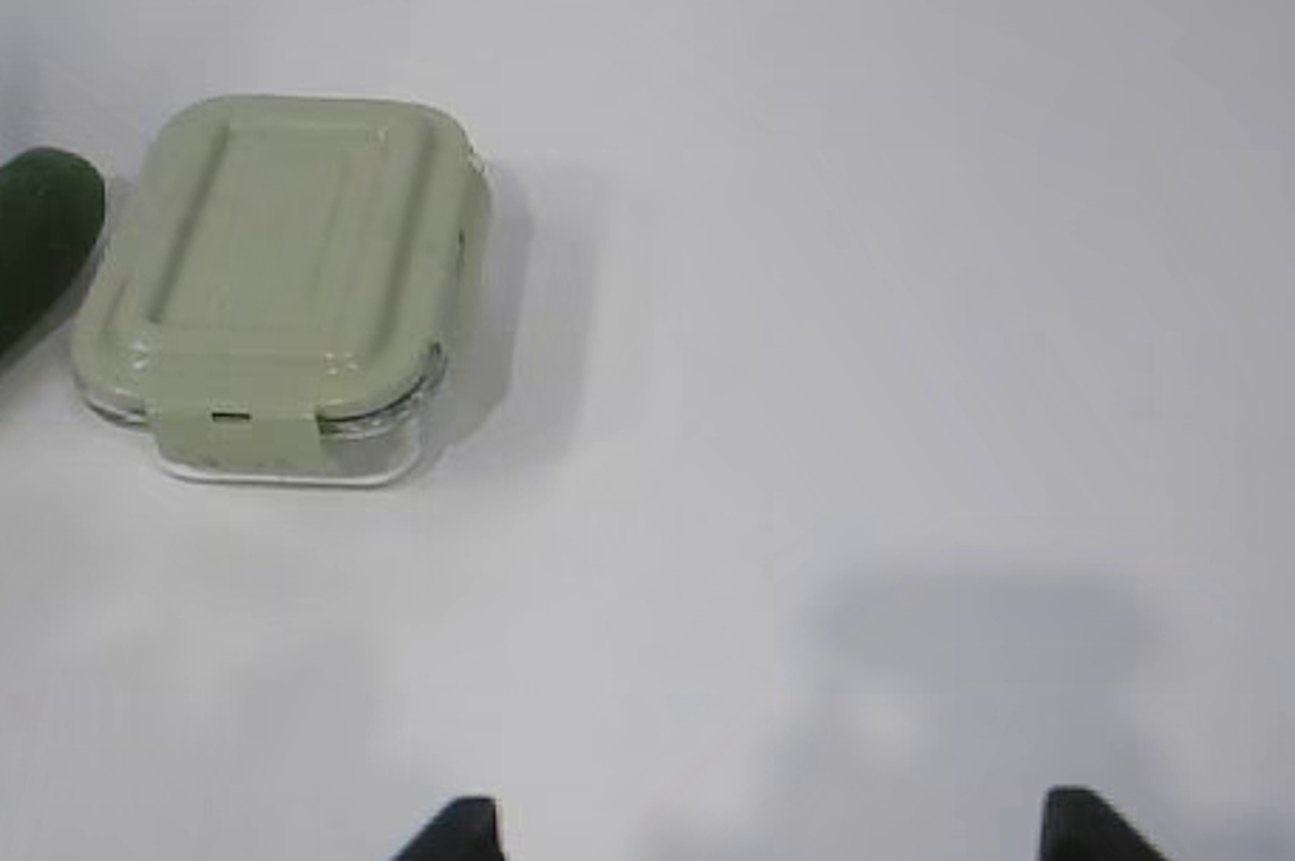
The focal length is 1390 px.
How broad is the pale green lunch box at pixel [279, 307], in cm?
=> approximately 10.2 cm
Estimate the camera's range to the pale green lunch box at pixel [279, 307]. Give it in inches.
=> approximately 15.5 in
